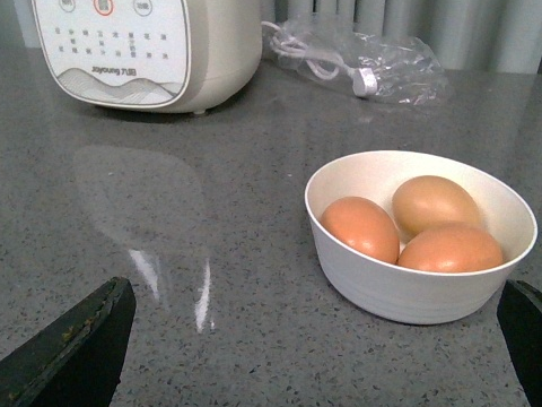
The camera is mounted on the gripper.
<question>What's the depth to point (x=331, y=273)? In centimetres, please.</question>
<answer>About 23.7 centimetres</answer>
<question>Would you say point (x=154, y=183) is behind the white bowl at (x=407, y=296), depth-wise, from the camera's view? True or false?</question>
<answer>True</answer>
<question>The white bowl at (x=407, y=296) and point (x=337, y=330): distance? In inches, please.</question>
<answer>About 1.6 inches</answer>
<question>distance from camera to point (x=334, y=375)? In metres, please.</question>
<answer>About 0.204 metres</answer>
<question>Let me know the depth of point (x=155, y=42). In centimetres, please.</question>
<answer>About 38.5 centimetres</answer>
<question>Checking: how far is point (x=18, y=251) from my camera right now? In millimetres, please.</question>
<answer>About 277 millimetres</answer>
